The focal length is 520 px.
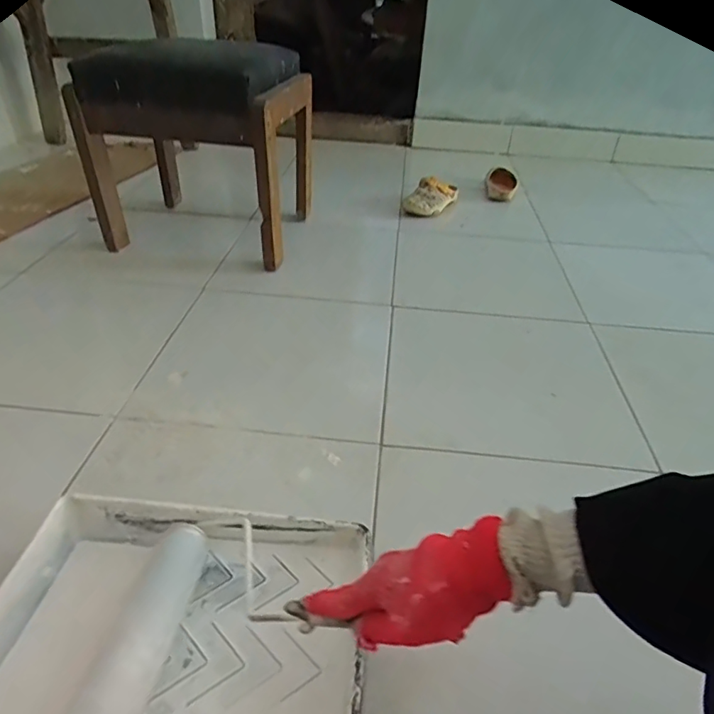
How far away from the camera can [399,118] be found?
219.5 cm

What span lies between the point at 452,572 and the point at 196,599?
0.309m

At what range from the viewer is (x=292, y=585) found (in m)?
0.546

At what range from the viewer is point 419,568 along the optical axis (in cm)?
37.5

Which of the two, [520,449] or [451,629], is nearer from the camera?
[451,629]

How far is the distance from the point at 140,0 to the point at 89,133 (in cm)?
104.9

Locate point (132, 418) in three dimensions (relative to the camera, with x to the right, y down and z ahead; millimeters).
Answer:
(-337, 92, 786)

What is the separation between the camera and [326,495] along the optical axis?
2.314 ft

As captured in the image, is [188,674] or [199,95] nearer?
[188,674]

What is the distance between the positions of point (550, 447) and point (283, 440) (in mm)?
467

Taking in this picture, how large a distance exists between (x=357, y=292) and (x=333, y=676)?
3.494 feet

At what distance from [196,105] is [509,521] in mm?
987

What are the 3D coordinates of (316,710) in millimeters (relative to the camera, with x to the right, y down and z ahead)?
(-35, 305, 454)

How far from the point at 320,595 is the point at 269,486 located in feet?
0.955

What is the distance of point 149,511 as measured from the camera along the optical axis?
22.94 inches

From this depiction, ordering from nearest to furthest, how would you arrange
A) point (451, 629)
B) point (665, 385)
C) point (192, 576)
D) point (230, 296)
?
point (451, 629) < point (192, 576) < point (665, 385) < point (230, 296)

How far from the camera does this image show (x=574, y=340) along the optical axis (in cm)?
99.1

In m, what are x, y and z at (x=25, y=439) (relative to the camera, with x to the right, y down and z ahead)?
(-0.458, 0.114, 0.725)

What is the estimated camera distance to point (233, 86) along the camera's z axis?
97.2 centimetres

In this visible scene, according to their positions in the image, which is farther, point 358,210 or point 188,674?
point 358,210

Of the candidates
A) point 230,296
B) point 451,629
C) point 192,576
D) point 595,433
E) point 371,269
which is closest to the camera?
point 451,629

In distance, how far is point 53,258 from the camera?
3.822 feet

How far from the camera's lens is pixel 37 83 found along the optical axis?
179.4 cm
